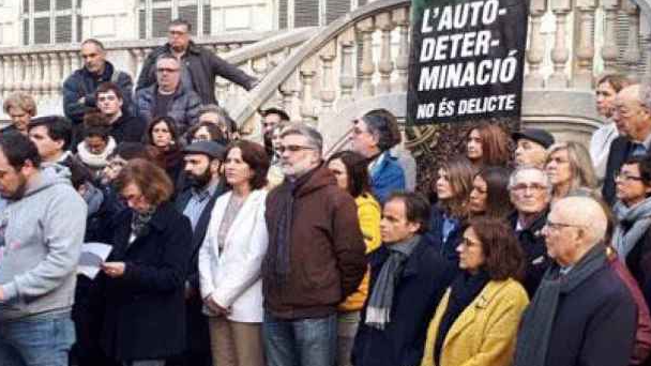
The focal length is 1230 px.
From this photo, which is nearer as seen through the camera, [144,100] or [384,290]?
[384,290]

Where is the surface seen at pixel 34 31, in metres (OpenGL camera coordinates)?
(-4.72, 2.46, -20.07)

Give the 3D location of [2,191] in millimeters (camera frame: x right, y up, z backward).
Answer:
(-1563, -39, -5962)

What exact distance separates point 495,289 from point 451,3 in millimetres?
5133

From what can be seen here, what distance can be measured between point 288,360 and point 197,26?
11753 millimetres

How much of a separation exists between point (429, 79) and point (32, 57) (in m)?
7.69

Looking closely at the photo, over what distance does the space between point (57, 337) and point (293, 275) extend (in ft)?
3.92

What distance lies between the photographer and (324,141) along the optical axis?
10.7 meters

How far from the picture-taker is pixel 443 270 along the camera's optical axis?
5.53m

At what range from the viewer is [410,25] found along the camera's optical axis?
10181mm

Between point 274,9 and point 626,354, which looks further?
point 274,9

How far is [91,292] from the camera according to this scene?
7027 millimetres

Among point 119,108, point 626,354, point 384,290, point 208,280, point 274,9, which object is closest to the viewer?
point 626,354

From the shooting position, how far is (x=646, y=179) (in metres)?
5.43

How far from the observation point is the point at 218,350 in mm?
6689

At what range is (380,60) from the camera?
10404 millimetres

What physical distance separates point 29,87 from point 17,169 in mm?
10387

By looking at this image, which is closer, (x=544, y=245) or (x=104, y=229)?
(x=544, y=245)

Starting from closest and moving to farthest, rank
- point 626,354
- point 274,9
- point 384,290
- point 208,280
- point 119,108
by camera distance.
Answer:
point 626,354
point 384,290
point 208,280
point 119,108
point 274,9

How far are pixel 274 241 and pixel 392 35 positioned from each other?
17.2 ft

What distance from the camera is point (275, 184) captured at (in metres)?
7.15

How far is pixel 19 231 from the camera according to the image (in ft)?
19.4

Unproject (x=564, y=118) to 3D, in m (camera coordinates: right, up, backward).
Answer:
(1.79, 0.48, -9.15)
